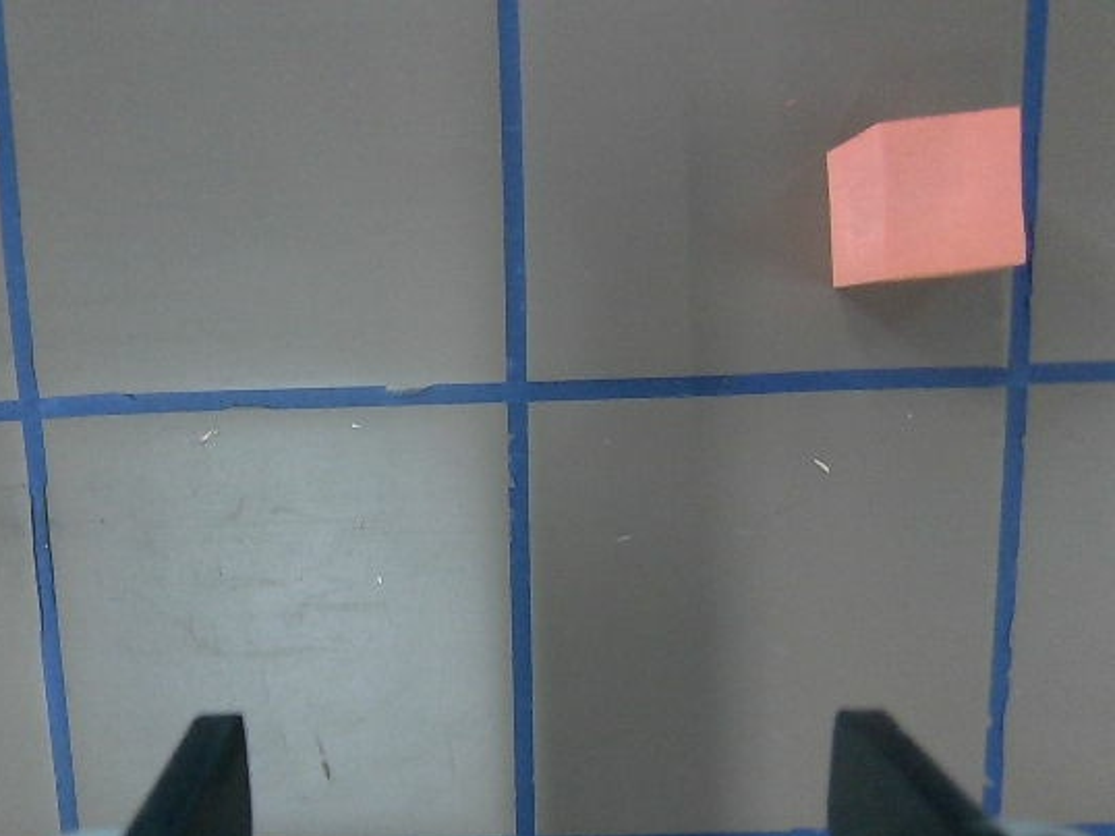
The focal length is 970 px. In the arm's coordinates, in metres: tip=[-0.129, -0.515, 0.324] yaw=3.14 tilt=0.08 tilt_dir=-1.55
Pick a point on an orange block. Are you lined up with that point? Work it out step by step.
Orange block: at (923, 187)
Where the gripper would land: (508, 490)
Gap right in the picture ≈ 0.170 m
Gap up in the picture ≈ 0.129 m
Picture right, in the arm's axes = (cos(yaw), sin(yaw)) = (cos(3.14), sin(3.14)) = (-1.000, 0.002)
Picture up, in the arm's axes = (-sin(yaw), cos(yaw)) = (-0.002, -1.000)
Move = gap right × picture right + gap up × picture up = 0.170 × (-1.000, 0.002) + 0.129 × (-0.002, -1.000) = (-0.170, -0.129) m
Target = tip + move = (-0.129, -0.515) + (-0.170, -0.129) = (-0.299, -0.644) m
Distance to move = √((-0.170)² + (-0.129)²) = 0.213 m
Lined up (within 0.02 m)? 0.213 ≥ 0.02, so no
